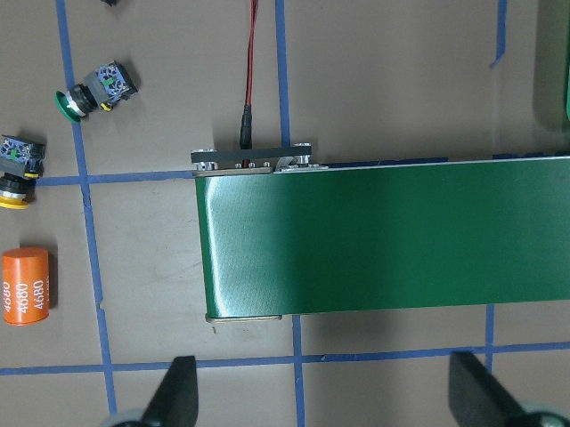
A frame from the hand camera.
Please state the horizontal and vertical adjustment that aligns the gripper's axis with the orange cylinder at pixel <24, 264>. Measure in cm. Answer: Left 31.0 cm / down 3.2 cm.
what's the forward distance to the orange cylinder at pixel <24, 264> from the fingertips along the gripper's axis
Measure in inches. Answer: 11.8 in.
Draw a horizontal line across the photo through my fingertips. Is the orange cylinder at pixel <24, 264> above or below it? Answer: Above.
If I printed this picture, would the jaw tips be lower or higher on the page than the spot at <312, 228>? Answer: Lower.
